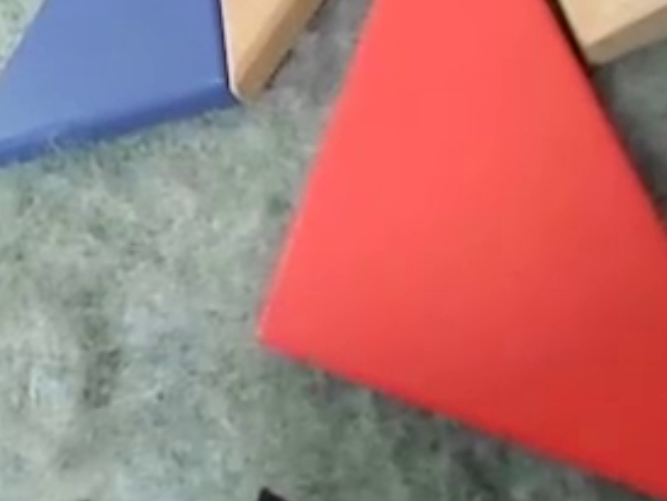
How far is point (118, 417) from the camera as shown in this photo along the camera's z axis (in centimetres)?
13.7

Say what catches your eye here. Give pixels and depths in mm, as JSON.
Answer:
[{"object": "red triangle", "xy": [507, 285], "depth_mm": 120}, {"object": "dark blue triangle", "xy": [118, 18], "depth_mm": 137}]

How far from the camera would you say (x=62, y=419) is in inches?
5.44

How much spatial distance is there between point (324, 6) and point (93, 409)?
0.187 feet

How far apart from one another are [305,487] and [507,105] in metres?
0.048

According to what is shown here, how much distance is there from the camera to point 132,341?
0.137 m

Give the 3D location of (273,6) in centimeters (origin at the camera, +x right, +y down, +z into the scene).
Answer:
(-0.7, -2.8, 13.2)

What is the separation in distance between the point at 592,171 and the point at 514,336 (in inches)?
0.73

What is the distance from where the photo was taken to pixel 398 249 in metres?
0.123

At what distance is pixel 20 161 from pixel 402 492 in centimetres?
6.5

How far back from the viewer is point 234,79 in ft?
0.432

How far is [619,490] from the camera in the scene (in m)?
0.123

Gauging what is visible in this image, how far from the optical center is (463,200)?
0.402 ft

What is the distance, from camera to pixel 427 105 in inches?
4.92

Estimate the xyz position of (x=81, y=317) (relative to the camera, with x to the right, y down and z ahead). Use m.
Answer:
(-0.032, 0.008, 0.139)
